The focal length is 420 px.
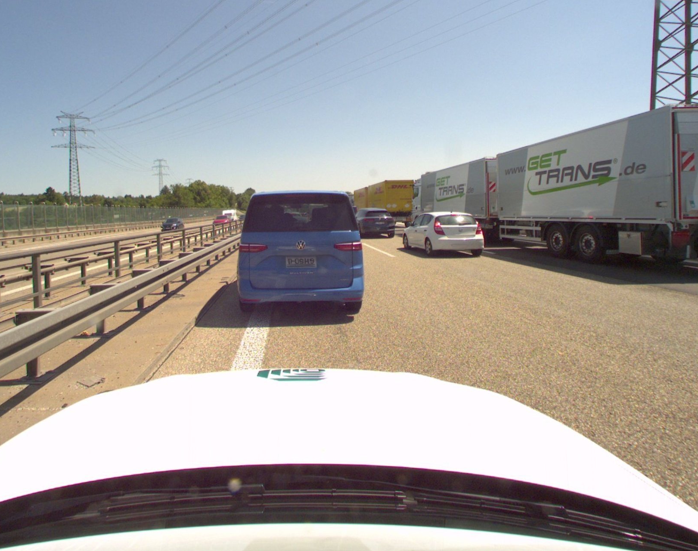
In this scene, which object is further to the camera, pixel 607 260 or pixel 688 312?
pixel 607 260

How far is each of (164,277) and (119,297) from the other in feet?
5.01

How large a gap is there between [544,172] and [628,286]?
605cm

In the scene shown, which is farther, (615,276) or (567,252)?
(567,252)

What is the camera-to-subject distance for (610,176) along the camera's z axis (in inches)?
452

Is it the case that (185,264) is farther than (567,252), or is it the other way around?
(567,252)

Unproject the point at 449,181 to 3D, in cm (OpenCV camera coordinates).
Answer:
(490, -474, 2151)

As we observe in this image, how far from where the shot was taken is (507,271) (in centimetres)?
1099

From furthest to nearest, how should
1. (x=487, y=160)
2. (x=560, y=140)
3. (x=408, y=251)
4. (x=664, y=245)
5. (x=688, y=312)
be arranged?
1. (x=487, y=160)
2. (x=408, y=251)
3. (x=560, y=140)
4. (x=664, y=245)
5. (x=688, y=312)

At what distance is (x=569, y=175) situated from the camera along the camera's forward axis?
1284 centimetres

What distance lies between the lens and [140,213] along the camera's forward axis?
61.3 metres

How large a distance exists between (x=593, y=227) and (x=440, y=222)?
4.01 m

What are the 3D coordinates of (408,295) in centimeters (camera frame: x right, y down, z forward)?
(100, 32, 790)

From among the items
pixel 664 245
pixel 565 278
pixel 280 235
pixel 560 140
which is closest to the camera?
pixel 280 235

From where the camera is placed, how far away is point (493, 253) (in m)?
15.2

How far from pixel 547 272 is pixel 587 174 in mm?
3571

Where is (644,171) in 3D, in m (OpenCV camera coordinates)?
(6.65, -2.43, 10.49)

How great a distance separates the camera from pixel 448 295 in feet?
25.8

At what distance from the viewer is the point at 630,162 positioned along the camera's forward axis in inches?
419

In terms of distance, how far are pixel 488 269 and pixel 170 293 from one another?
309 inches

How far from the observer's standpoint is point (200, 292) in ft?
24.6

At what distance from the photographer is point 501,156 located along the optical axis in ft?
54.1

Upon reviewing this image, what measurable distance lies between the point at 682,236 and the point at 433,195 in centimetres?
1456
